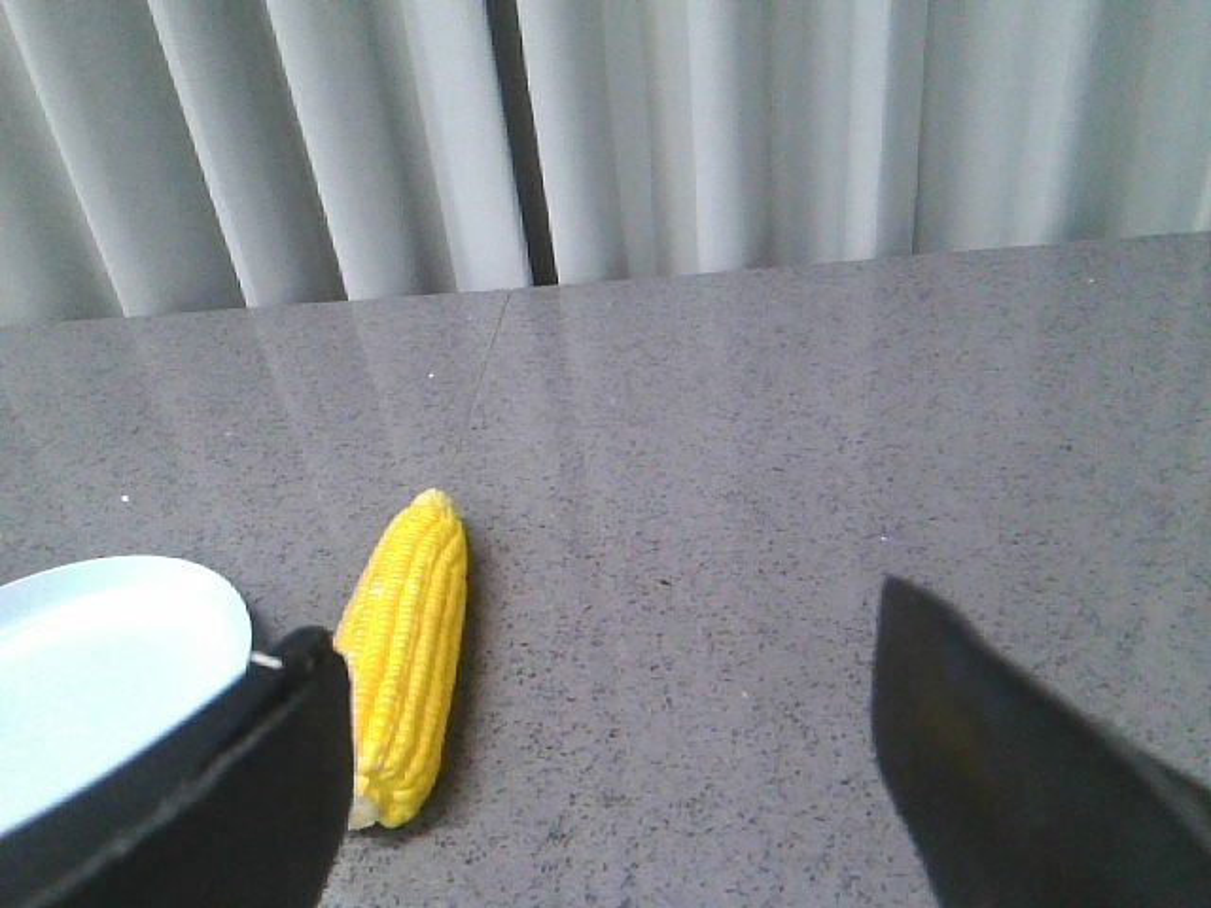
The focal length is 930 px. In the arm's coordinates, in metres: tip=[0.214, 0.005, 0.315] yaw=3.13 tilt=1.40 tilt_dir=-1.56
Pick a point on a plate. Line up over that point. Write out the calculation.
Plate: at (116, 644)
Where the gripper would land: below the picture
Error right in the picture ≈ -0.259 m
Error up in the picture ≈ 0.240 m
Picture right, in the arm's axes = (cos(yaw), sin(yaw)) = (cos(3.13), sin(3.13)) = (-1.000, 0.012)
Picture up, in the arm's axes = (-sin(yaw), cos(yaw)) = (-0.012, -1.000)
Move = error right * picture right + error up * picture up = -0.259 * (-1.000, 0.012) + 0.240 * (-0.012, -1.000) = (0.256, -0.243) m
New position = tip + move = (0.214, 0.005) + (0.256, -0.243) = (0.470, -0.238) m
Distance to move = sqrt(0.256^2 + (-0.243)^2) = 0.353 m
Lined up before moving (within 0.02 m)? 0.353 >= 0.02, so no
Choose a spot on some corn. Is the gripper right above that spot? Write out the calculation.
Corn: at (398, 638)
Where the gripper would land: below the picture
Error right in the picture ≈ -0.105 m
Error up in the picture ≈ 0.184 m
Picture right, in the arm's axes = (cos(yaw), sin(yaw)) = (cos(3.13), sin(3.13)) = (-1.000, 0.012)
Picture up, in the arm's axes = (-sin(yaw), cos(yaw)) = (-0.012, -1.000)
Move = error right * picture right + error up * picture up = -0.105 * (-1.000, 0.012) + 0.184 * (-0.012, -1.000) = (0.103, -0.185) m
New position = tip + move = (0.214, 0.005) + (0.103, -0.185) = (0.317, -0.180) m
Distance to move = sqrt(0.103^2 + (-0.185)^2) = 0.212 m
Lined up (within 0.02 m)? 0.212 >= 0.02, so no
